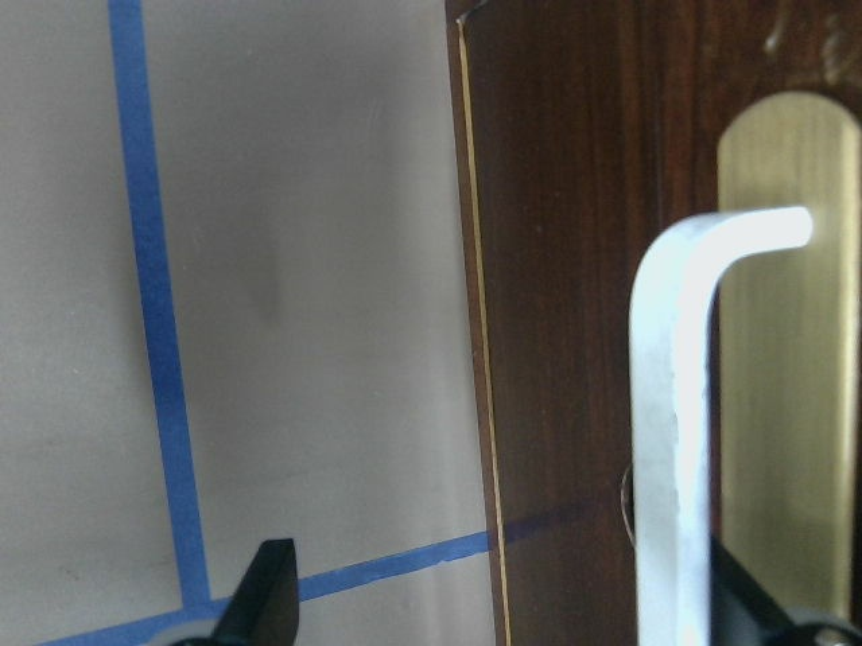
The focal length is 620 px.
* **the silver handle at (x=667, y=431) L-R distance from jaws (centimeters; positive means left):** -3
* **wrist image vertical delta from the gripper's centerline to the silver handle at (x=667, y=431) (centimeters; count up as positive):** +4
